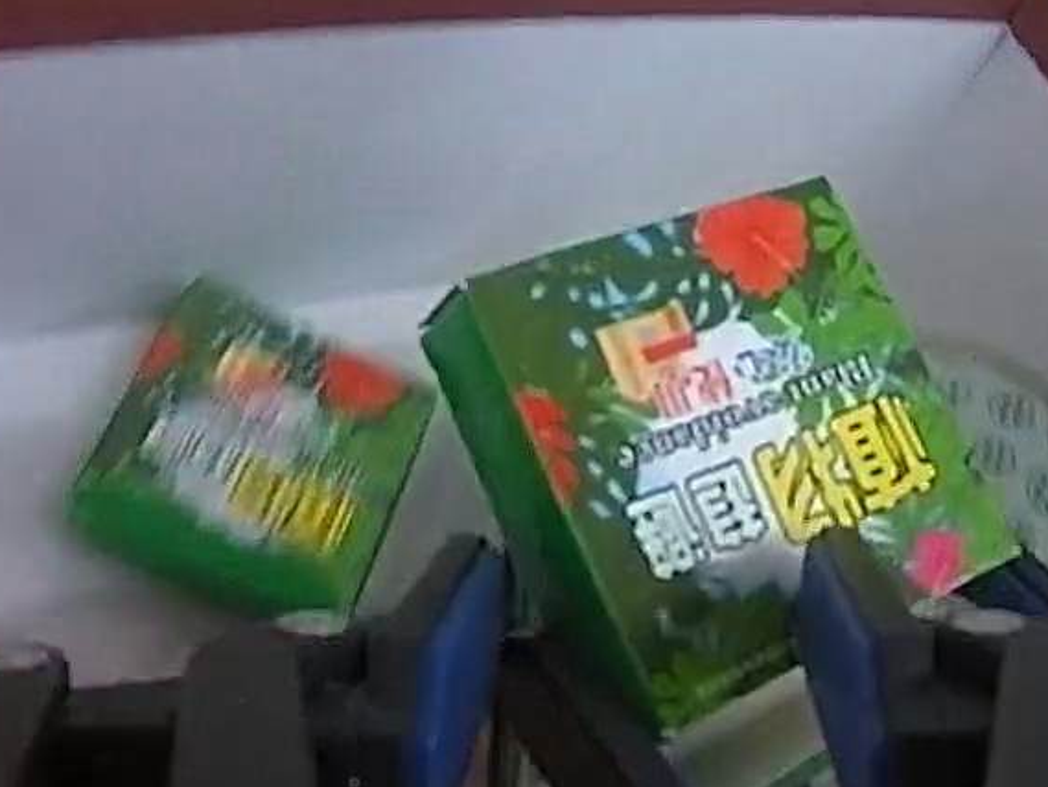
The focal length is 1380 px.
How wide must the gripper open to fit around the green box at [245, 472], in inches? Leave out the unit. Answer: 2.4
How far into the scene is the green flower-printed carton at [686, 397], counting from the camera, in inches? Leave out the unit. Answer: 6.3
